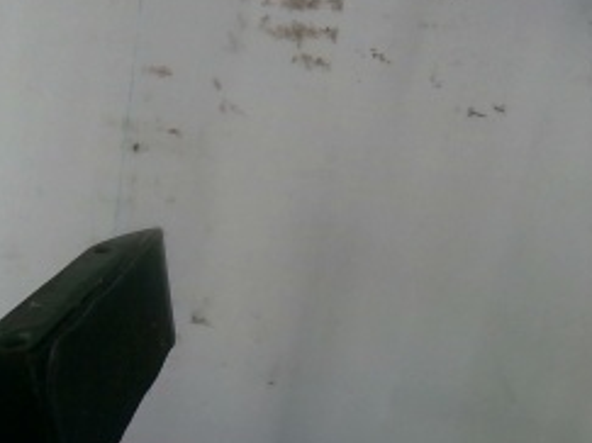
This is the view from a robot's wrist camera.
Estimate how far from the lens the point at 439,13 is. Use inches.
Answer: 7.9in, roughly.
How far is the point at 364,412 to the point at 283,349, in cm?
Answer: Straight line: 4.7cm.
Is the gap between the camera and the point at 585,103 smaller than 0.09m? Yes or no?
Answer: No.
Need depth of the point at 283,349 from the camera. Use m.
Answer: I'd say 0.232m.
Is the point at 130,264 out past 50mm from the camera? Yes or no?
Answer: Yes.
